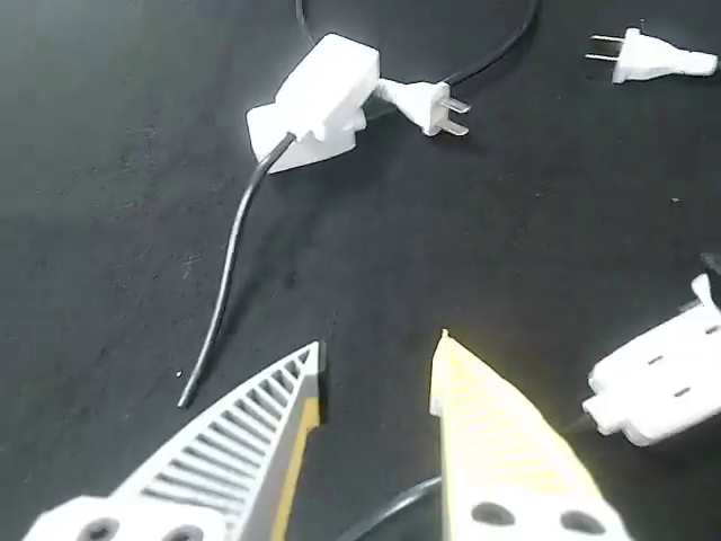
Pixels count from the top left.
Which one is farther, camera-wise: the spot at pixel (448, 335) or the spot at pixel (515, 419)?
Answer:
spot at pixel (448, 335)
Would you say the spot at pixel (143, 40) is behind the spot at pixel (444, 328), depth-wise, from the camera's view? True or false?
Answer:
true
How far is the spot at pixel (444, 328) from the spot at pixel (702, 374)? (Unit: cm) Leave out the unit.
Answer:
9.2
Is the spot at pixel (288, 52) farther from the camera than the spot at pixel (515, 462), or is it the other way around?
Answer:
spot at pixel (288, 52)
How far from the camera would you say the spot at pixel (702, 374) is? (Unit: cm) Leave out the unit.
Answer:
16.2
